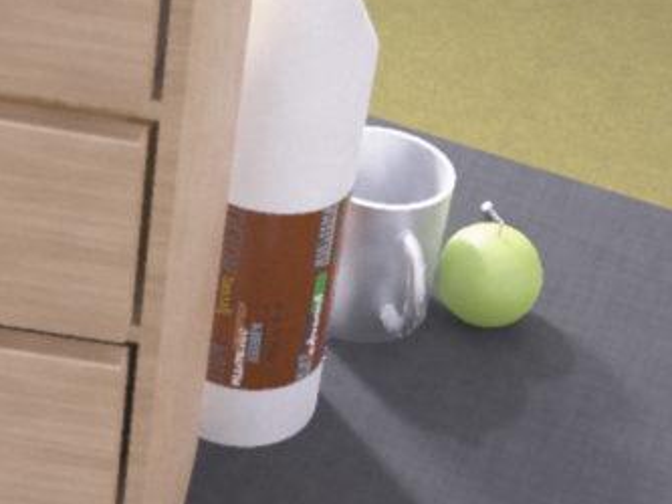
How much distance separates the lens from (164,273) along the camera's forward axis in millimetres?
500

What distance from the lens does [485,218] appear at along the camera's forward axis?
1083mm

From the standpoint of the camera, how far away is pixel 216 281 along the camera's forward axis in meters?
0.78

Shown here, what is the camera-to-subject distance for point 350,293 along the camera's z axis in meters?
0.93

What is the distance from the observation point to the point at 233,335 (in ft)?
2.68

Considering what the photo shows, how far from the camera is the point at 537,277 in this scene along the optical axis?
3.140 feet

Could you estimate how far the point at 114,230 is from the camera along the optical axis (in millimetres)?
478

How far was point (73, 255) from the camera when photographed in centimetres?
48.5

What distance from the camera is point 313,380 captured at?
0.86 m
